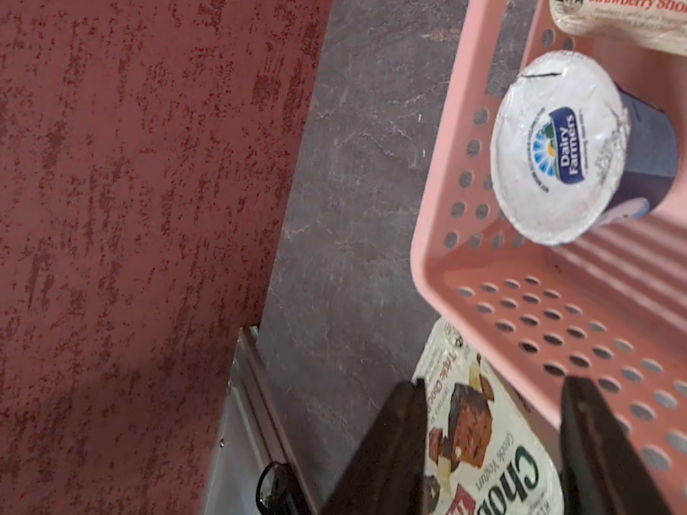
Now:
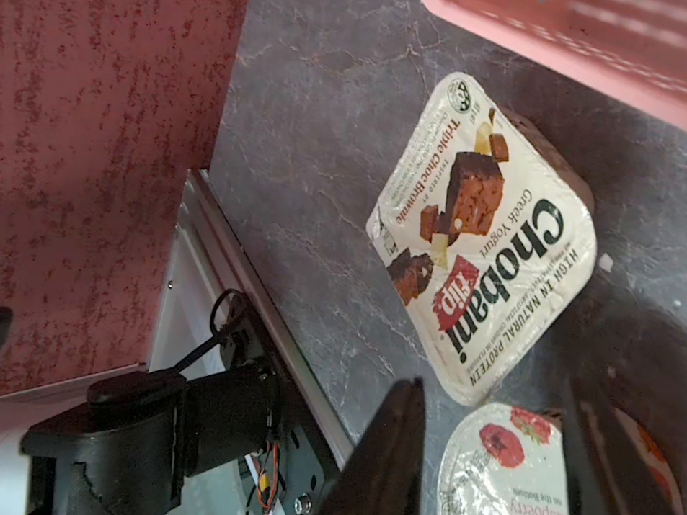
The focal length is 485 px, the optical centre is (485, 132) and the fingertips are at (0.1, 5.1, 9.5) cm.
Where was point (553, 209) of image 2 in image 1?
[529, 457]
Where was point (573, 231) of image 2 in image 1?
[545, 483]
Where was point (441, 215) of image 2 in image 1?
[444, 439]
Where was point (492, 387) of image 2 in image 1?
out of view
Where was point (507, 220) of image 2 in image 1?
[496, 457]
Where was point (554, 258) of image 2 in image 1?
[533, 504]
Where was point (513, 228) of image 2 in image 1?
[501, 467]
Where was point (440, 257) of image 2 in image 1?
[445, 481]
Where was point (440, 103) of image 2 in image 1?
[440, 337]
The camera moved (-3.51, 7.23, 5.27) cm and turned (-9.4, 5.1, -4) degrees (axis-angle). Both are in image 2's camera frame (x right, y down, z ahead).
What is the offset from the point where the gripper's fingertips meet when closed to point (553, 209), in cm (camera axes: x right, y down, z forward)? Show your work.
Match in image 1: (529, 457)
Lens distortion: small, but non-square pixels can throw off triangulation
Estimated depth ≈ 18.8 cm
Right of the camera ≈ 2.6 cm
Down from the camera ≈ 2.8 cm
From the fingertips = (right, down, depth) - fingertips = (2.6, 2.8, 18.8) - (0.1, 5.1, 9.5) = (2.5, -2.3, 9.3) cm
Between the fingers? no
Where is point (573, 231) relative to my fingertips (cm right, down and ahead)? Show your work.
Match in image 1: (545, 483)
Lens distortion: small, but non-square pixels can throw off triangulation
Estimated depth ≈ 18.1 cm
Right of the camera ≈ 3.3 cm
Down from the camera ≈ 3.5 cm
From the fingertips = (right, down, depth) - fingertips = (3.3, 3.5, 18.1) - (0.1, 5.1, 9.5) = (3.2, -1.6, 8.6) cm
Between the fingers? no
